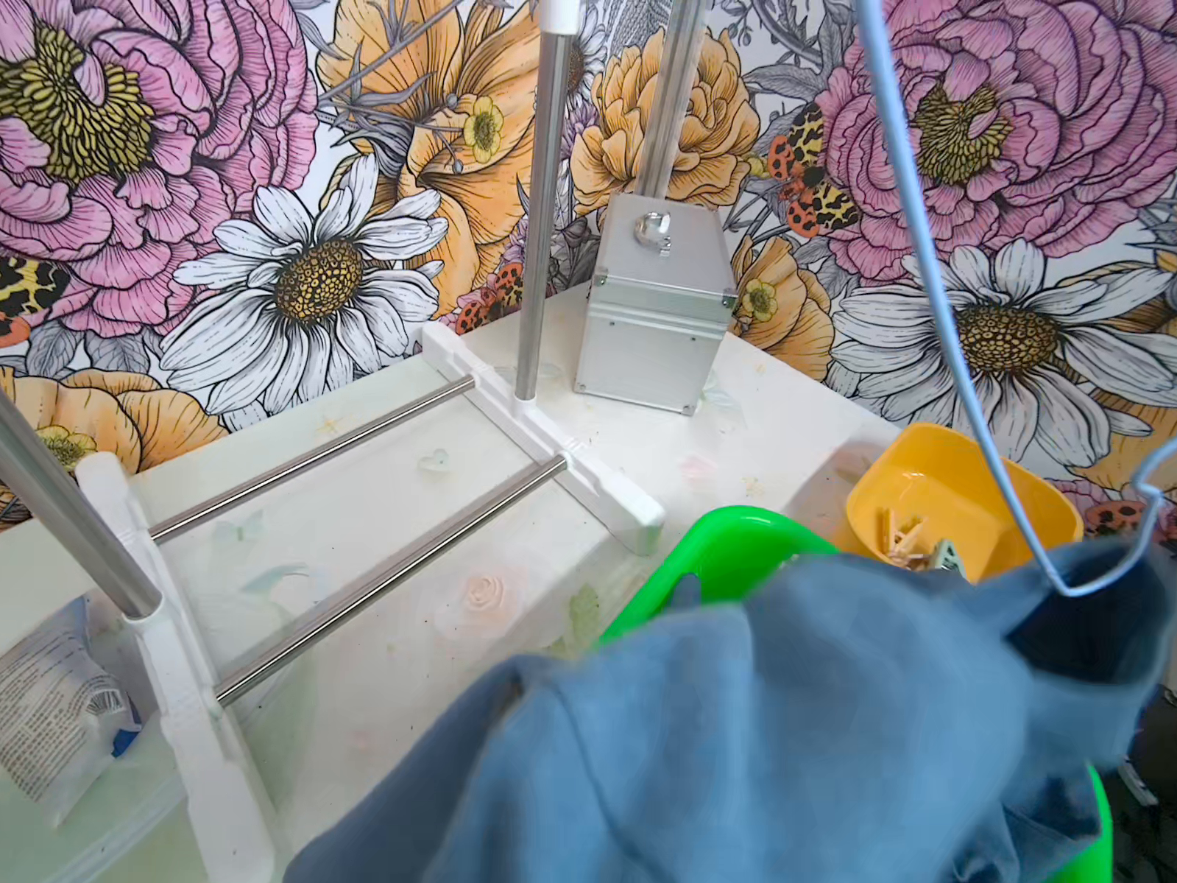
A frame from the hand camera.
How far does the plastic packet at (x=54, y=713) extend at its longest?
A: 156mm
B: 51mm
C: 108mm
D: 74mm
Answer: C
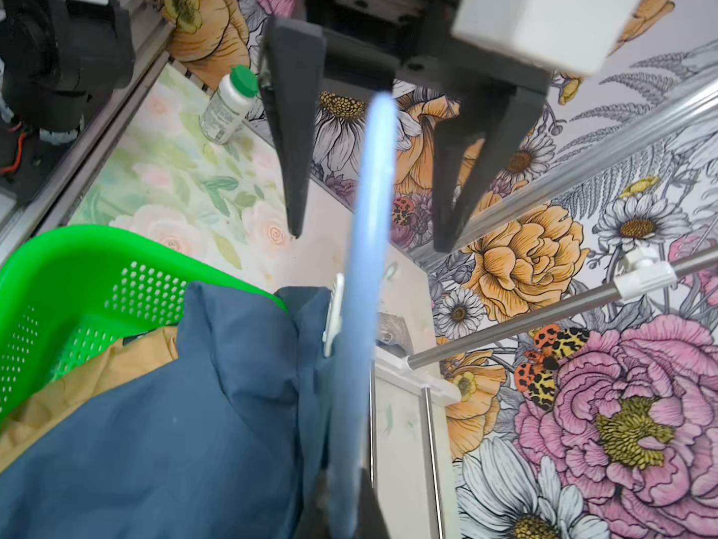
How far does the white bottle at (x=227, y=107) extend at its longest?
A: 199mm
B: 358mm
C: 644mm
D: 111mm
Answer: D
